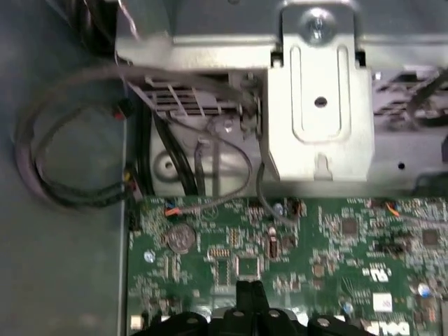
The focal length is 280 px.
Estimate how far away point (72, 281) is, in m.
0.14
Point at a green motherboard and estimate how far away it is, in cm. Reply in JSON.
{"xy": [231, 260], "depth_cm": 20.2}
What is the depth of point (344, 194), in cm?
21.1
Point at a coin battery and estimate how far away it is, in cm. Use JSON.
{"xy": [180, 239], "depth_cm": 19.8}
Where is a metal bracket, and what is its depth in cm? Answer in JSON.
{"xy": [318, 119], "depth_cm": 12.5}
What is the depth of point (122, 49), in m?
0.13
